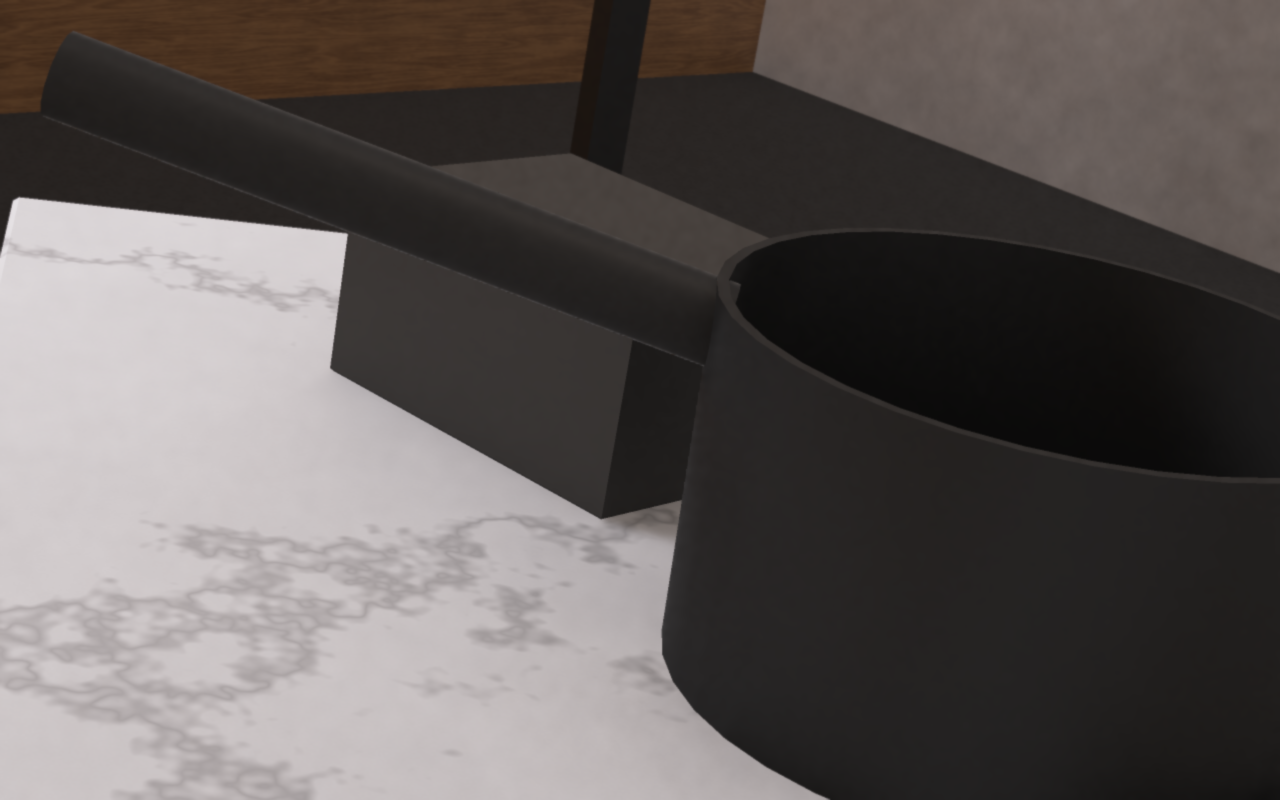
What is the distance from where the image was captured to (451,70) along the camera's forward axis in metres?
3.82

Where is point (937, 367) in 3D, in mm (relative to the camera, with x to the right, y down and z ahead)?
(82, -9, 694)

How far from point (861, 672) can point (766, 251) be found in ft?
0.43

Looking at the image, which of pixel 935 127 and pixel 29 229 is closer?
pixel 29 229

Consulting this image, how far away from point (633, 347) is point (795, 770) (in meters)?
0.15

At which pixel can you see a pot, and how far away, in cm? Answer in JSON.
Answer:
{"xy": [863, 515], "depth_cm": 55.0}

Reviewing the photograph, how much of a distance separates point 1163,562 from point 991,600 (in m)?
0.04

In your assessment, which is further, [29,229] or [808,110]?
[808,110]

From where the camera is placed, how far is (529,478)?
0.72m

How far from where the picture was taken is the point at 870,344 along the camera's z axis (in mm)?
686

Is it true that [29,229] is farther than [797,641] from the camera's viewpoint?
Yes

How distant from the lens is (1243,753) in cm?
56.9

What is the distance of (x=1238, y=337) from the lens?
0.67m

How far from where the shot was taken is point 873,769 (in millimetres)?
565

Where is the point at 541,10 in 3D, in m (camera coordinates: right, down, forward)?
(-0.153, -0.604, 3.904)

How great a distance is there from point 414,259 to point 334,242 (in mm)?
164

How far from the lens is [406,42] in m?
3.74

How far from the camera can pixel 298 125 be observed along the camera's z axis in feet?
1.98
